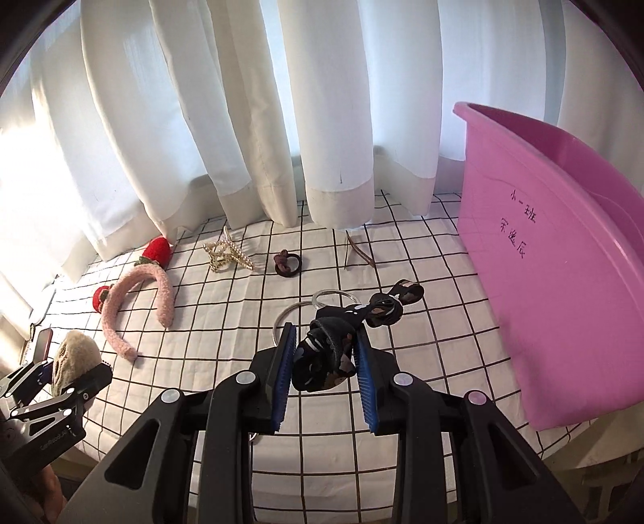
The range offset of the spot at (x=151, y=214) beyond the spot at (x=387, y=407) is 25.8 cm.
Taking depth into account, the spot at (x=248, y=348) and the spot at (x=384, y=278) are 17.6 cm apart.
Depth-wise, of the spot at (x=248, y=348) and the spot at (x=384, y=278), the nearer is the spot at (x=248, y=348).
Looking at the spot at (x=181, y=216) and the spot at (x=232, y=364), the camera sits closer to the spot at (x=232, y=364).
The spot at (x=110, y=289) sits 29.9 cm from the camera.
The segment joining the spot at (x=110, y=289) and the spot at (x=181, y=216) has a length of 18.0 cm.
